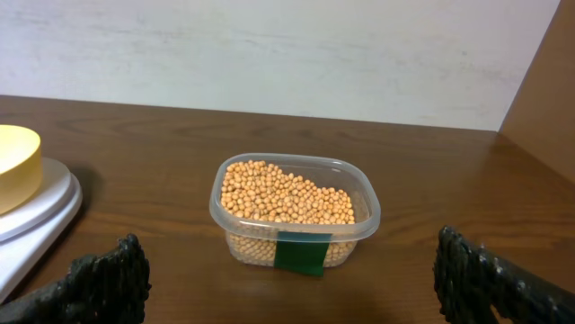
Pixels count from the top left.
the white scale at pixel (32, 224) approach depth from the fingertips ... 14.6 centimeters
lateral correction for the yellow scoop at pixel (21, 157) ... 25.0 centimeters left
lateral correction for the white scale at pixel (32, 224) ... left
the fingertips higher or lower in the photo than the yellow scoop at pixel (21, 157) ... lower
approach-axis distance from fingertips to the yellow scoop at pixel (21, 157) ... 17.5 centimeters
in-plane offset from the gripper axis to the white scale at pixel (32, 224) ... 23.5 centimeters left / 9.5 centimeters down
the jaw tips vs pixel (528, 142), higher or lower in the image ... lower
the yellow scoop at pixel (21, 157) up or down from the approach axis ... down
